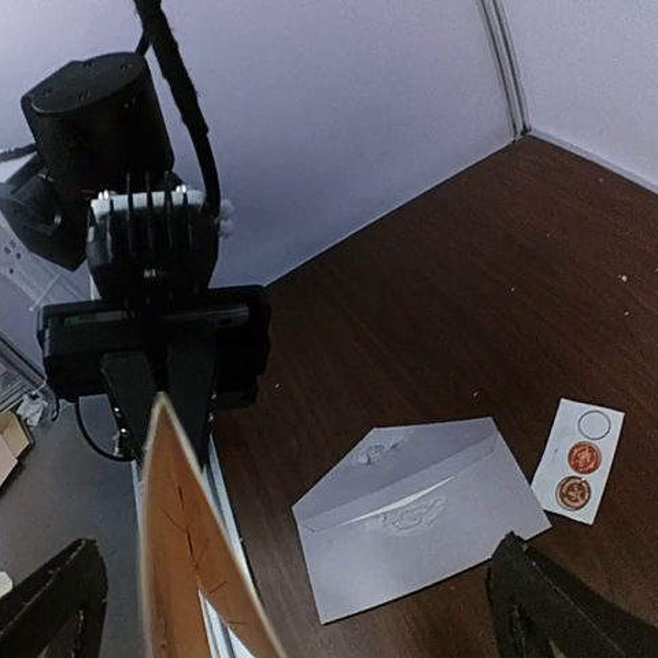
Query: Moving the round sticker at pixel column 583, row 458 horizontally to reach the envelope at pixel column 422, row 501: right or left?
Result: left
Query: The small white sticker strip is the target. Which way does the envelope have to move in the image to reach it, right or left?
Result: right
